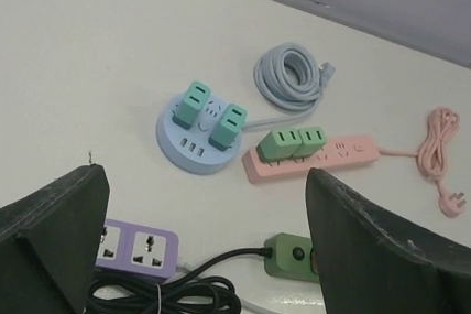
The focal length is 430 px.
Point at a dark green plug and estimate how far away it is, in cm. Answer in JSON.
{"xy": [293, 260], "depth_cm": 50.4}
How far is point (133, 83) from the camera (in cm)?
57.5
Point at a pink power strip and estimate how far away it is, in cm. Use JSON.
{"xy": [357, 150], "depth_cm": 64.4}
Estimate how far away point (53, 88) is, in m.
0.523
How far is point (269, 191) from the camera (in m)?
0.575
